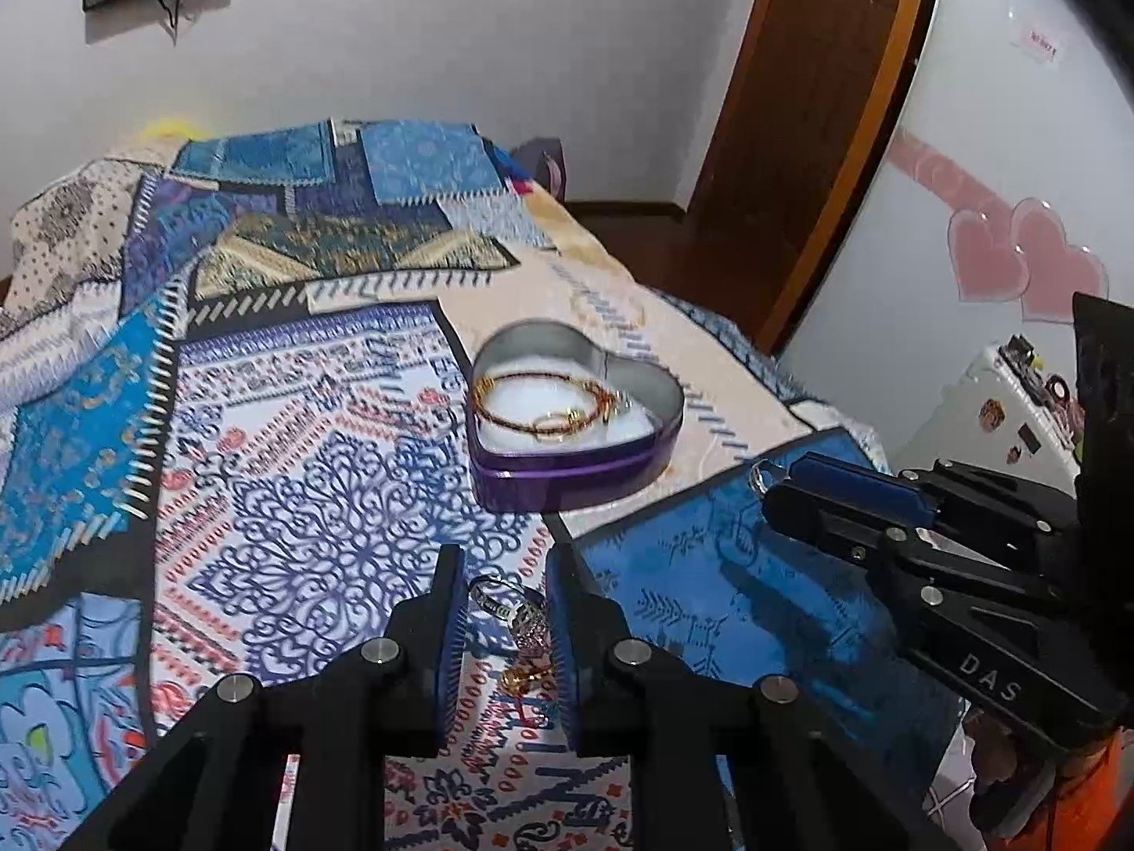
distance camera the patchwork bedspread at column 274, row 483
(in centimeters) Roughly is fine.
20 cm, roughly.
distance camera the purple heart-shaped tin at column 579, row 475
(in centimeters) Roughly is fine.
19 cm, roughly.
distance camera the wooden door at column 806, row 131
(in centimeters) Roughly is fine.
128 cm, roughly.
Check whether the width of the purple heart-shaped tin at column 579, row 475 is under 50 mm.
No.
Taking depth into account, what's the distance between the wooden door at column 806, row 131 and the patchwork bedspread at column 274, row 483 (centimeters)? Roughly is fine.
Best guess: 201 cm.
